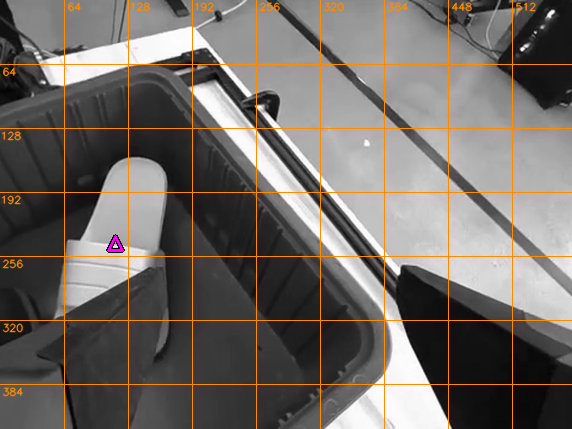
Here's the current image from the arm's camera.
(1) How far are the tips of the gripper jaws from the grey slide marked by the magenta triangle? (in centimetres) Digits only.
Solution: 39.5
